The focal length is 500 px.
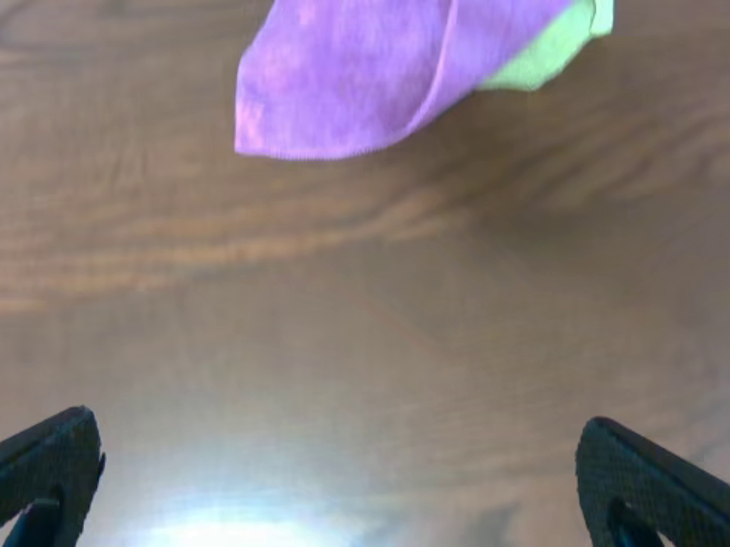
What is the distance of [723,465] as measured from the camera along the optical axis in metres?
0.31

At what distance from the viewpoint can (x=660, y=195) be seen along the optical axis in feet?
1.12

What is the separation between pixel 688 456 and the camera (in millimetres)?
308

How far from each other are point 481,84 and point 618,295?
170 mm

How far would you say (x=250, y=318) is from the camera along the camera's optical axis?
0.34m

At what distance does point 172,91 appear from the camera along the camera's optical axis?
373 mm

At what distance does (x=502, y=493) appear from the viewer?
0.31 m

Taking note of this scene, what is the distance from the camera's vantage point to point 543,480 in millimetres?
308

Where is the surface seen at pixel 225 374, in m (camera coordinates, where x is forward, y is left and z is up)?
(0.329, 0.094, -0.068)

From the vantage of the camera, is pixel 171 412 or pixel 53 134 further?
pixel 53 134

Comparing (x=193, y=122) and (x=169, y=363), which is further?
(x=193, y=122)

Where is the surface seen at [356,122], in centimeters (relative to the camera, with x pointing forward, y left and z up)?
(32.4, 0.6, 9.9)

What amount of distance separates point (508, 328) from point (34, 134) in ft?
1.27

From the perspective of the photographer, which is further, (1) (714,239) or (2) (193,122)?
(2) (193,122)

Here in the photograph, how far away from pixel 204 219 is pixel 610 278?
0.919 feet

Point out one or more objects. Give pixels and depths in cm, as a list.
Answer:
- purple cloth [362,69]: 31.2 cm

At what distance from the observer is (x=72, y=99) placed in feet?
1.23

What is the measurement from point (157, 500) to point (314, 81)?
0.966ft
